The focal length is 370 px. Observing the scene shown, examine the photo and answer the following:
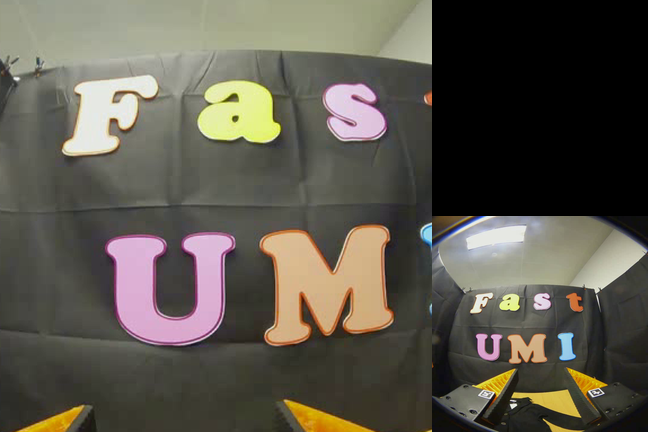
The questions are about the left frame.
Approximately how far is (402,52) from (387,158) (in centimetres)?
212.8

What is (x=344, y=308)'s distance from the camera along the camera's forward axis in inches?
30.37

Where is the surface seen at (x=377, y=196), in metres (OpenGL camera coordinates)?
(0.418, 0.060, -0.858)

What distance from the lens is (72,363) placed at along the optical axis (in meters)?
0.711

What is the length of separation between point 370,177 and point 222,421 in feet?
2.524

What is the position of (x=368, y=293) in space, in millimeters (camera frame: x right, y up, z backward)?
(364, -202, -773)

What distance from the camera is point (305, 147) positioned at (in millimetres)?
921

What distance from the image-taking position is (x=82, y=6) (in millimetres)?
1890

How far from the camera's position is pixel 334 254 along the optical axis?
80.2 cm

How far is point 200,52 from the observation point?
1078mm

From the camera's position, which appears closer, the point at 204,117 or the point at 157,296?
the point at 157,296

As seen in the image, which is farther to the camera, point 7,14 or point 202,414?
point 7,14

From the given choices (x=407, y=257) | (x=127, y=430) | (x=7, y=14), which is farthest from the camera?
(x=7, y=14)

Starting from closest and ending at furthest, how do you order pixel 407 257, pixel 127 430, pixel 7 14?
pixel 127 430
pixel 407 257
pixel 7 14

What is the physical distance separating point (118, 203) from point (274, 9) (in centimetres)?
217.2

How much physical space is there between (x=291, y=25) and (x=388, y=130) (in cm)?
189.9

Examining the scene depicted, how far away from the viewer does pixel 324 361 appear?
2.398 feet

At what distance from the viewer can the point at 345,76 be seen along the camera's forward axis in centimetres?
102.6

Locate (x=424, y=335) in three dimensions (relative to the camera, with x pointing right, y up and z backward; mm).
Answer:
(532, -326, -739)

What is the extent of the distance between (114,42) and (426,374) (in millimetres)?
2802

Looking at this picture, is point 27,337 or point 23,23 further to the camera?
point 23,23

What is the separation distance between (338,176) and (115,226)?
0.584 meters

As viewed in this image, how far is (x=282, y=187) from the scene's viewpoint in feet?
2.873
